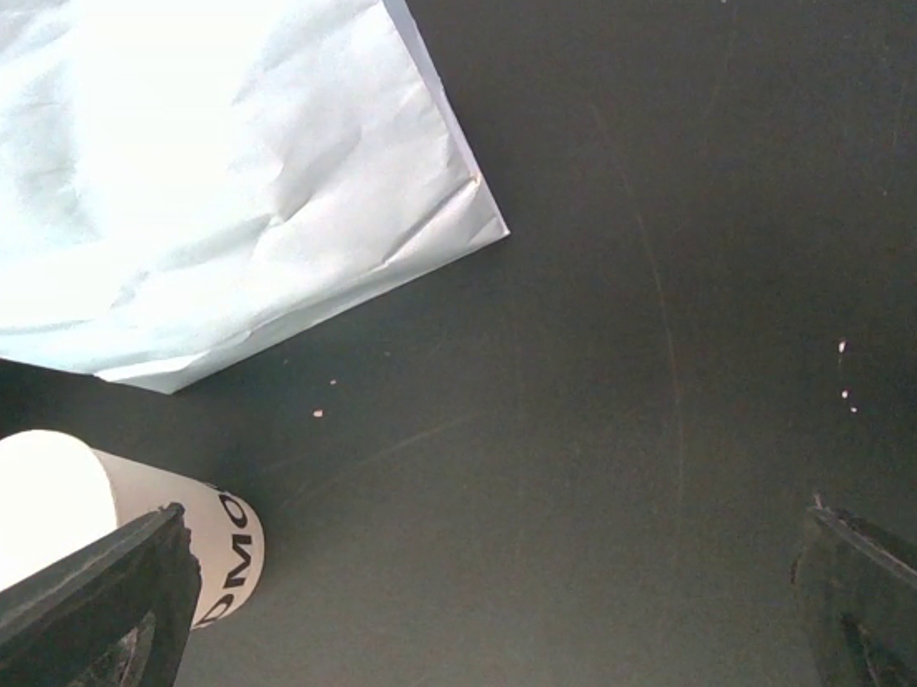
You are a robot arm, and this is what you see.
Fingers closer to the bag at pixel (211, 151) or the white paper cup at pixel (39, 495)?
the bag
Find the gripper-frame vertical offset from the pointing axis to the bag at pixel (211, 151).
up: 3.1 cm
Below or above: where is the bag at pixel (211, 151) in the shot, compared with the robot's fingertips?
above
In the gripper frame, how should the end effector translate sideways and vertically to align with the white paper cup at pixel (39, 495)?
left: 16.0 cm / down: 8.5 cm
